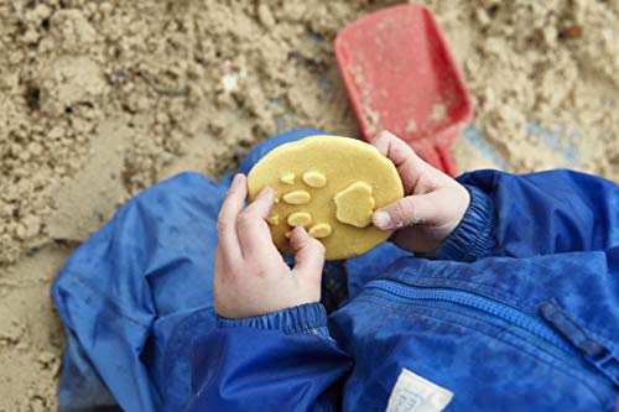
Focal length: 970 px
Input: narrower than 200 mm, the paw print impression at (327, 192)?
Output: yes
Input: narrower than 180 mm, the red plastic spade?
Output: yes
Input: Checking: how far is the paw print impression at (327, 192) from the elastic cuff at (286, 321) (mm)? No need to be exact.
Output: approx. 80 mm
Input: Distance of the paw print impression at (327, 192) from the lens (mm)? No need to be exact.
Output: approx. 557 mm
